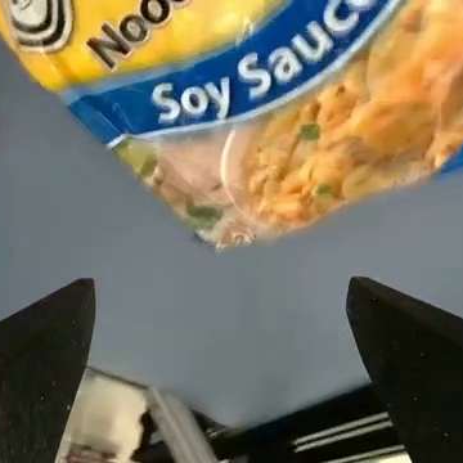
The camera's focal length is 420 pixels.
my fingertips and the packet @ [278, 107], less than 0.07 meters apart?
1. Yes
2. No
1.
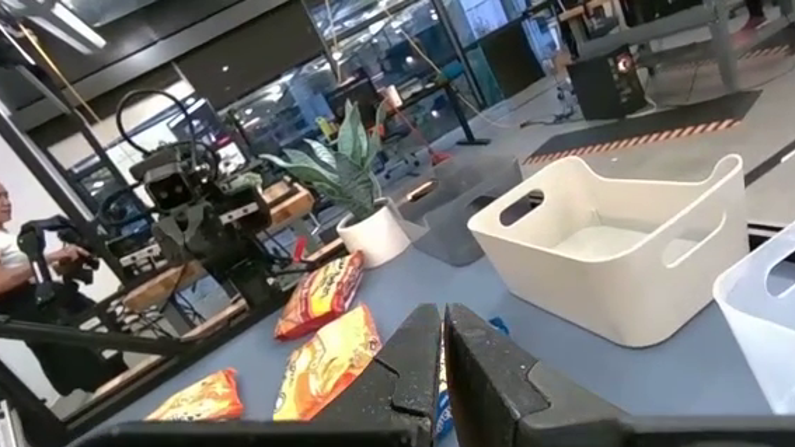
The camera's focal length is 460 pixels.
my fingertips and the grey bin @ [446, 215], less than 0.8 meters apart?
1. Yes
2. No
1.
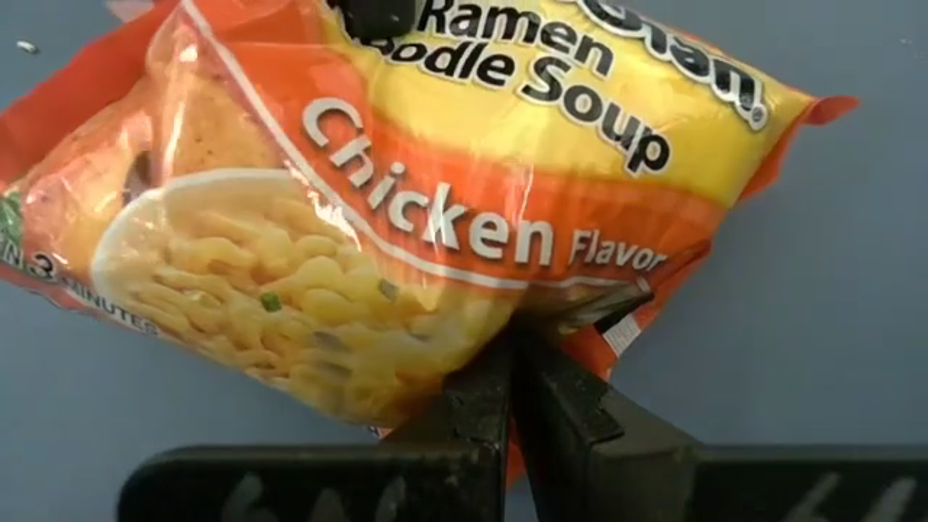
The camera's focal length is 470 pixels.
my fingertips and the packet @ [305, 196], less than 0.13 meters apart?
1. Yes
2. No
1.
